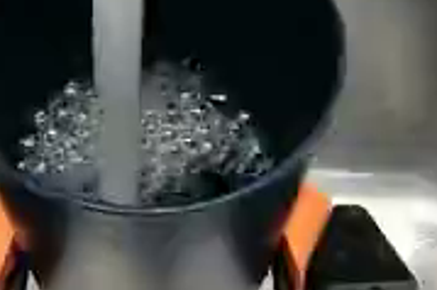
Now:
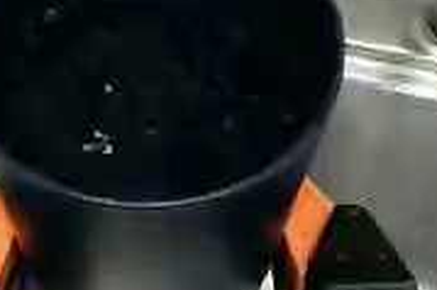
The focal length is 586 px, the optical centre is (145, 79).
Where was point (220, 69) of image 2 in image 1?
moved
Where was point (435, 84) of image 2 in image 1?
out of view
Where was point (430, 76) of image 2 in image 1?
out of view
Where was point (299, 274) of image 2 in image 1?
on the gripper
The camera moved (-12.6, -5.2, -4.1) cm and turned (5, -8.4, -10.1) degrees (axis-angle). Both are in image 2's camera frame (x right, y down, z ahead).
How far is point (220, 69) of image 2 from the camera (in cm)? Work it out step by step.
In image 1: it moved, so can't triangulate
Depth ~ 14.0 cm
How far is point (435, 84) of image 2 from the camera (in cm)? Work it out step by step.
In image 1: out of view, so can't triangulate
Depth ~ 36.4 cm
